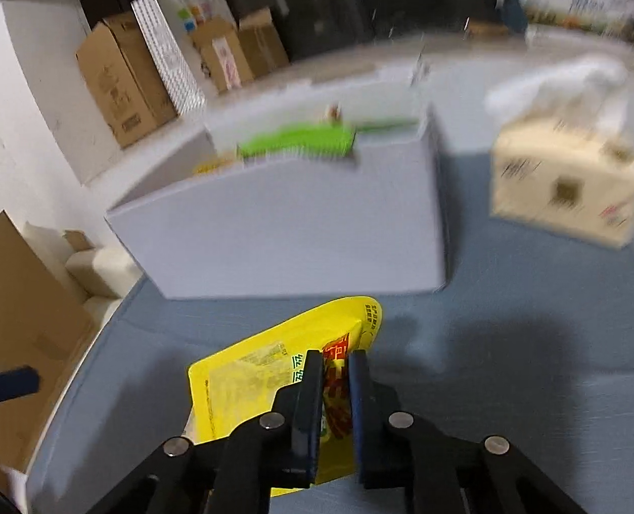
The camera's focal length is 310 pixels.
Distance of the point at (x=452, y=353) from the lens? Report lengths in cm. Digits only.
=> 17.5
Which of these two is further from the camera: the point at (x=587, y=372), the point at (x=551, y=306)?
=> point at (x=551, y=306)
distance camera the point at (x=499, y=348)
Report lengths in cm. Digits only.
=> 16.5
The point at (x=504, y=331) or the point at (x=211, y=344): which one is farther away from the camera?
=> point at (x=211, y=344)
